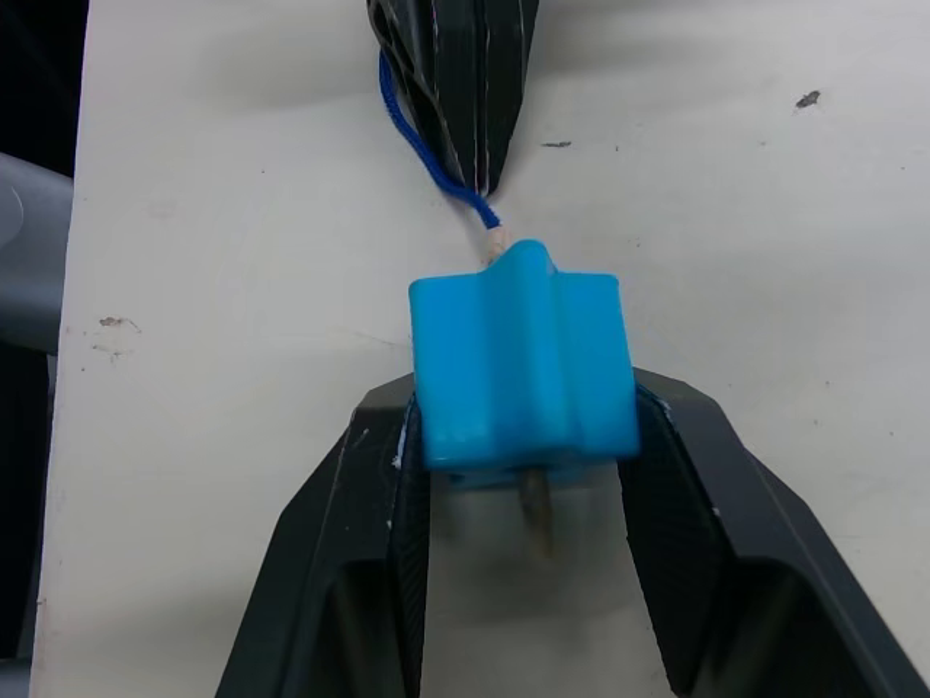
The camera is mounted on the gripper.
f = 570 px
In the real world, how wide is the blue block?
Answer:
Roughly 1.2 inches.
